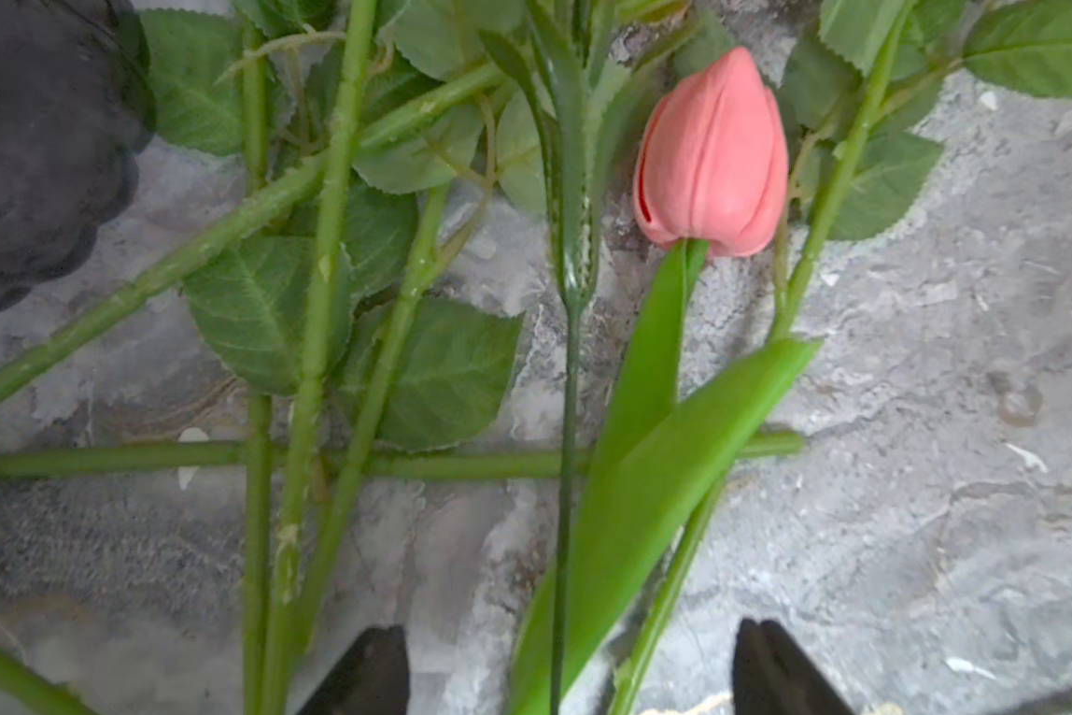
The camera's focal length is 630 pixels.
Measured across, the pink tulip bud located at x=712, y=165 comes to 3.3 cm.
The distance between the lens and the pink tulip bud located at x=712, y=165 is 13.6 cm.
